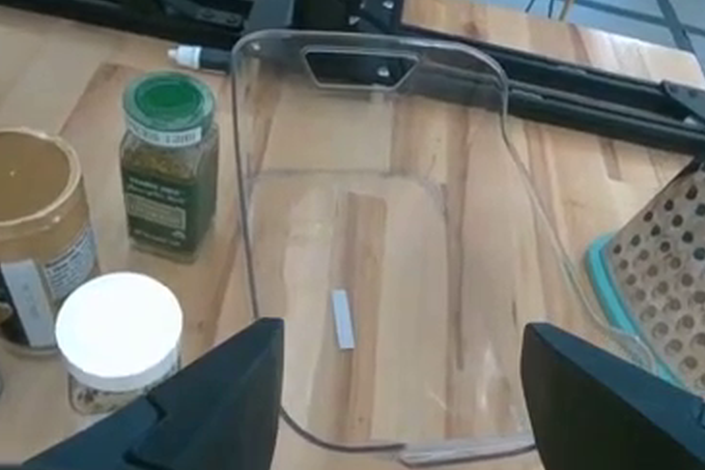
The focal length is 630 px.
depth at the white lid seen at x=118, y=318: 23.4 cm
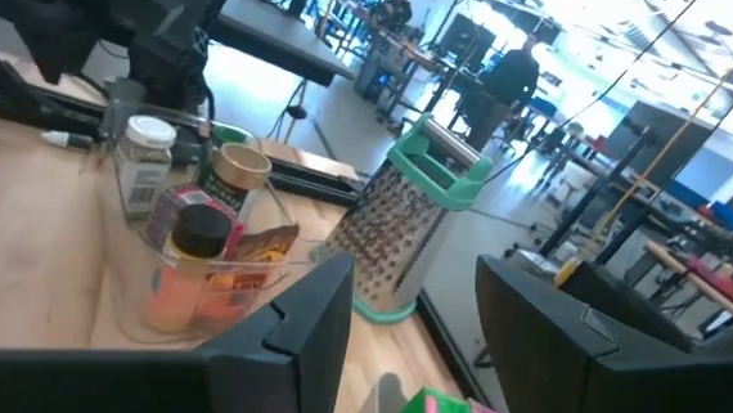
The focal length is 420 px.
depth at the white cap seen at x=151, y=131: 42.0 cm
